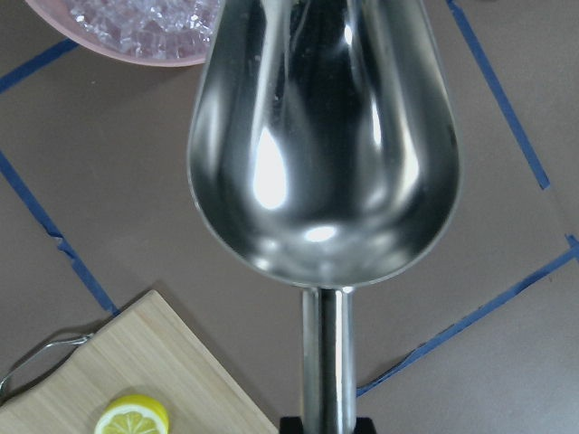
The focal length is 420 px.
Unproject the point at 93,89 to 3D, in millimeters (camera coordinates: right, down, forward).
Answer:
(-161, -103, 341)

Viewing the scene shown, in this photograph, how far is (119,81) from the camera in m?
0.343

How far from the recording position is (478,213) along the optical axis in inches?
15.42

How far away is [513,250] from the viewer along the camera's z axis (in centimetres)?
40.0

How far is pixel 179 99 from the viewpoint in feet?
1.147

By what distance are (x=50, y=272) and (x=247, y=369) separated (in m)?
0.192

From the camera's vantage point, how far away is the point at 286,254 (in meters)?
0.117

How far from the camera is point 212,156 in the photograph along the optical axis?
12.5cm

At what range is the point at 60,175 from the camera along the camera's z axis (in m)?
0.347

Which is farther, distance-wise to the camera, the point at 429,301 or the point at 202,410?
the point at 429,301

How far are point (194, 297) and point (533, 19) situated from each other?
1.289 feet

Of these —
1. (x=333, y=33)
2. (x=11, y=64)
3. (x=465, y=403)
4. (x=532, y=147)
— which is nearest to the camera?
(x=333, y=33)

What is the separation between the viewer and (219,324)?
1.241ft

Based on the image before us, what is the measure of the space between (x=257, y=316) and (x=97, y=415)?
0.522 ft

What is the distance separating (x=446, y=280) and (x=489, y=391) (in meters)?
0.126

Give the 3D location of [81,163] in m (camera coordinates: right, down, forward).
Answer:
(-0.174, -0.044, 0.348)

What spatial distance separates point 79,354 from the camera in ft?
1.151

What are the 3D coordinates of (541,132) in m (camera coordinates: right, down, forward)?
(0.233, -0.077, 0.388)

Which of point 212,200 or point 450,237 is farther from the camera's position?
point 450,237

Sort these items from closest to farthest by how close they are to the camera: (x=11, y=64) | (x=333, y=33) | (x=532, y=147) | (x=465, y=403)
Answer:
1. (x=333, y=33)
2. (x=11, y=64)
3. (x=532, y=147)
4. (x=465, y=403)

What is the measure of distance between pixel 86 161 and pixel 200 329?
175mm

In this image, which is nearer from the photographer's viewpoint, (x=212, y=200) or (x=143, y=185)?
(x=212, y=200)
